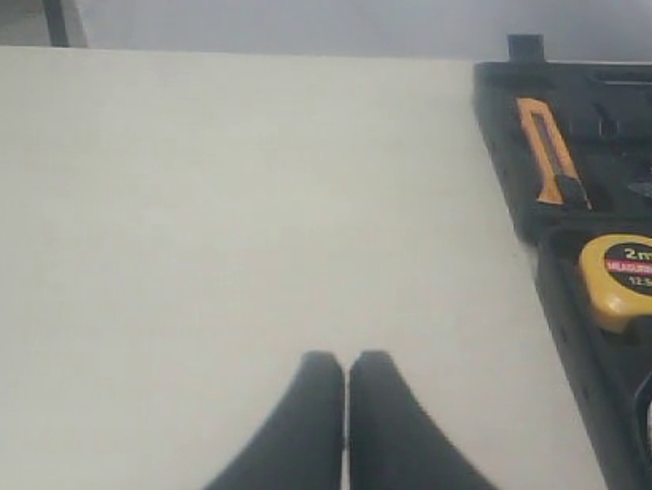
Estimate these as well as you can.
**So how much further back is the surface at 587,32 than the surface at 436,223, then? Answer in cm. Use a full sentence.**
Behind the surface at 436,223, at a greater camera distance, sits the surface at 587,32, by 24.7 centimetres.

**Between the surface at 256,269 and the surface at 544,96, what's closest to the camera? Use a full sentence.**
Between the surface at 256,269 and the surface at 544,96, the one that comes first in depth is the surface at 256,269.

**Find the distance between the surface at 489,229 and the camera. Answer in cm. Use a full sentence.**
From the lens, the surface at 489,229 is about 44.3 centimetres away.

